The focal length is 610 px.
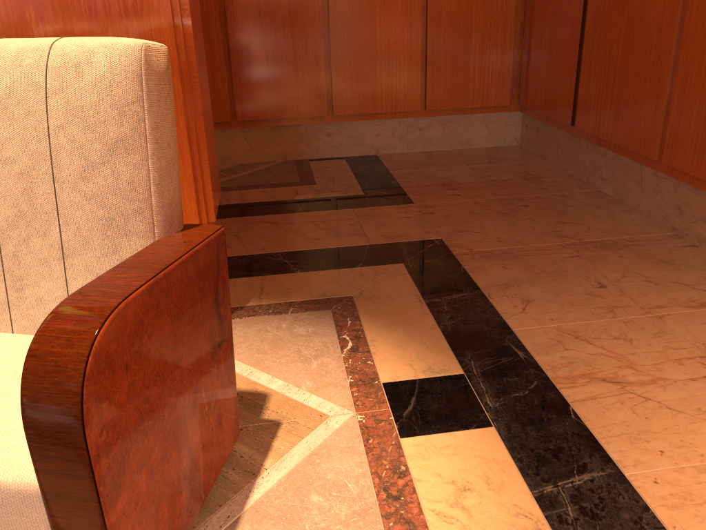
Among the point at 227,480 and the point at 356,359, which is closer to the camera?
the point at 227,480

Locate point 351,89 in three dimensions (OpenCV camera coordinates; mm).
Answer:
(-11, -984, 3982)

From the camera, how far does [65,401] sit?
2.83 feet

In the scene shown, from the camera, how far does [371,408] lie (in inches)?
64.3

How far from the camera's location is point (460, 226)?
2.88 m

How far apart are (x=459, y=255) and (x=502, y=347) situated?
72cm

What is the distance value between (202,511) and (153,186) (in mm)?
704

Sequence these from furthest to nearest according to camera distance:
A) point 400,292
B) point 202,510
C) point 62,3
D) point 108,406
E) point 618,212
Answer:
point 618,212 > point 400,292 > point 62,3 > point 202,510 > point 108,406

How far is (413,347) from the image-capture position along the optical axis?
75.2 inches

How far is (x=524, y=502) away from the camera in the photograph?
1320 mm

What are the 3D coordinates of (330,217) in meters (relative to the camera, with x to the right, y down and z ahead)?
(-0.11, -0.11, 3.05)

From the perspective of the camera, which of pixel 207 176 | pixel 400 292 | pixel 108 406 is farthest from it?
pixel 400 292

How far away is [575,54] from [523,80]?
0.70 meters

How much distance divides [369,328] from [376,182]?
169 centimetres

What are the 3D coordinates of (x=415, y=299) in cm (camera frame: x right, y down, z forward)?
(23, 21, 221)

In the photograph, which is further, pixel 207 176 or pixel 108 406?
pixel 207 176

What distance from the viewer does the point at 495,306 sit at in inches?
84.2

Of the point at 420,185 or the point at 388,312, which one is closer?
the point at 388,312

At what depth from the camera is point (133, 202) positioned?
4.00ft

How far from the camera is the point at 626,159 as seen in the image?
3069 mm

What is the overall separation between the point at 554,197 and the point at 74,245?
8.51ft

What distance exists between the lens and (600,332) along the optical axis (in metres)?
1.96

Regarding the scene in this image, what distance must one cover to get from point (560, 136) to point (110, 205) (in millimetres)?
3123
